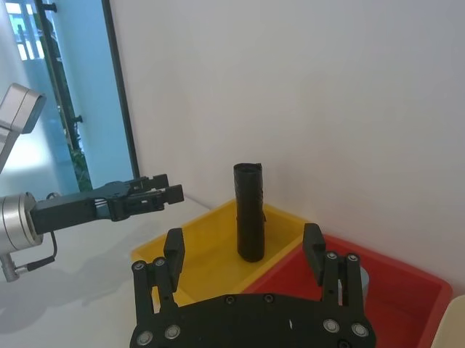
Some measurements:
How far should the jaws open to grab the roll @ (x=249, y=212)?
4.2 cm

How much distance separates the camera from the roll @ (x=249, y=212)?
43.8 cm

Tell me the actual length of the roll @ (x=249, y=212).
16.2 cm

